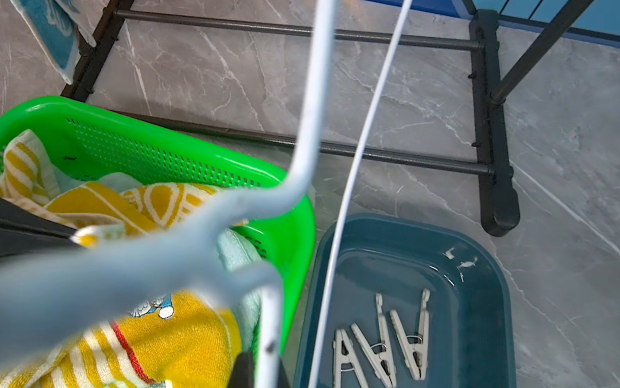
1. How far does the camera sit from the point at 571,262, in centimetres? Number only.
41
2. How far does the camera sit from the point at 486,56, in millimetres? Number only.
488
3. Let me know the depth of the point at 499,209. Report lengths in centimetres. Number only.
40
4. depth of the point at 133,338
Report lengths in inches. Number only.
10
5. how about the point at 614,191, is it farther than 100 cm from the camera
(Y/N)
N
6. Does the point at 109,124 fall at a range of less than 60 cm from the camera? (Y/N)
Y
